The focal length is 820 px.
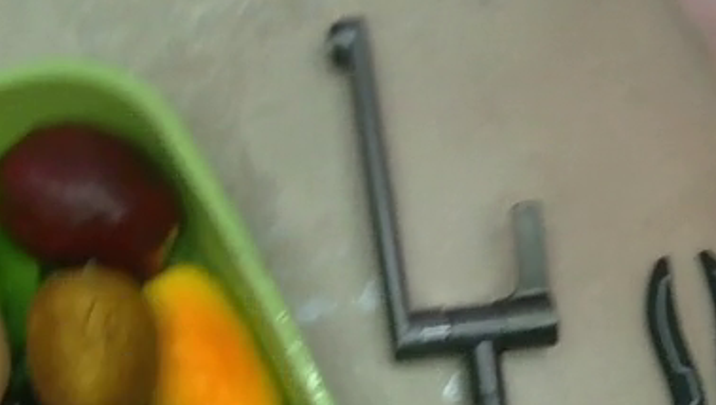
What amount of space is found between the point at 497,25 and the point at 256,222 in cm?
18.7

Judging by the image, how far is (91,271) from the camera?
1.164 ft

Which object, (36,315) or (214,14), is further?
(214,14)

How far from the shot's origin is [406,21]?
0.496 metres

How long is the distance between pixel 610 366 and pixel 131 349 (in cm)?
25.6

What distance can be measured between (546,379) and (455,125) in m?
0.154

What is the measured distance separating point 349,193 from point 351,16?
10.9cm

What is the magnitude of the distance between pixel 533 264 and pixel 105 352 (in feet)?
0.716

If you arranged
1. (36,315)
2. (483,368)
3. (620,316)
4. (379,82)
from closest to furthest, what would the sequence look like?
(36,315) < (483,368) < (620,316) < (379,82)

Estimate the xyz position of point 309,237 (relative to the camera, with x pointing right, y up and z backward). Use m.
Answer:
(-0.026, -0.020, -0.452)

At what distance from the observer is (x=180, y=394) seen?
0.369 m

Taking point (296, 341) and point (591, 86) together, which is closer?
point (296, 341)

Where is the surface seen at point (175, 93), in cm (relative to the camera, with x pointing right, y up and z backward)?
(-10.2, 6.0, -47.4)

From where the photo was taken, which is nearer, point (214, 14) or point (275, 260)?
point (275, 260)

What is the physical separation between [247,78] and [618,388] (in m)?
0.272

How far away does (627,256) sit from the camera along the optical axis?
458 mm

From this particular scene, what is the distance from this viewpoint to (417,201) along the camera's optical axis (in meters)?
0.462

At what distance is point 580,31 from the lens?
0.501 meters

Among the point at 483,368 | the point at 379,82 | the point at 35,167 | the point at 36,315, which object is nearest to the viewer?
the point at 36,315

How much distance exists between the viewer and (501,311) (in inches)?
16.48

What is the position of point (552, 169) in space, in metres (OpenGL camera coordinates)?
(0.113, 0.018, -0.472)

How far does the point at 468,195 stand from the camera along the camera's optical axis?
0.464m

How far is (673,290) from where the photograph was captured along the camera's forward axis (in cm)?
44.6
